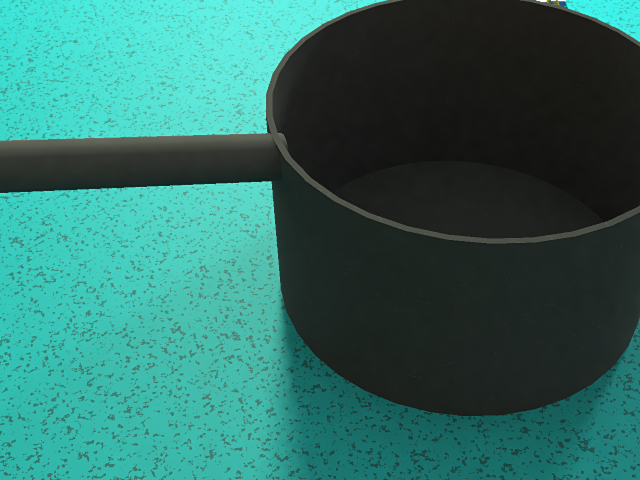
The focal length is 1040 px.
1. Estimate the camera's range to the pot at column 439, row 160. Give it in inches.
24.9 in from the camera.
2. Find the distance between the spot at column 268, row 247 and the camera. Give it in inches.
Its depth is about 23.0 in.
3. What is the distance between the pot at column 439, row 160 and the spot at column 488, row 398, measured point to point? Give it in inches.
I get 7.5 in.
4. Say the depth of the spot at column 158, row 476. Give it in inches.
Maybe 18.6 in.
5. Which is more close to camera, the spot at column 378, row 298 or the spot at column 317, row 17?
The spot at column 378, row 298, I think.
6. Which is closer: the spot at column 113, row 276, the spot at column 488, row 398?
I'd say the spot at column 488, row 398.
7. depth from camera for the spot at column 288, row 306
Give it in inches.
It's about 21.2 in away.
